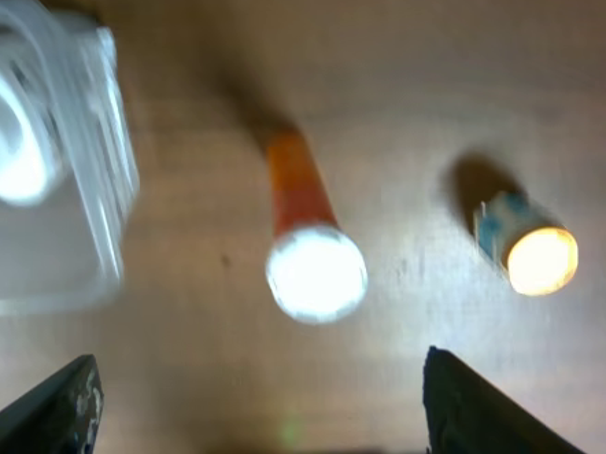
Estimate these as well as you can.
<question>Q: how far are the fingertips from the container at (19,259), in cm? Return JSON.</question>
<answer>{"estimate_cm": 28}</answer>
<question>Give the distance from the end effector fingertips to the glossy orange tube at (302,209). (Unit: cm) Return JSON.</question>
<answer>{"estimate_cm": 9}</answer>
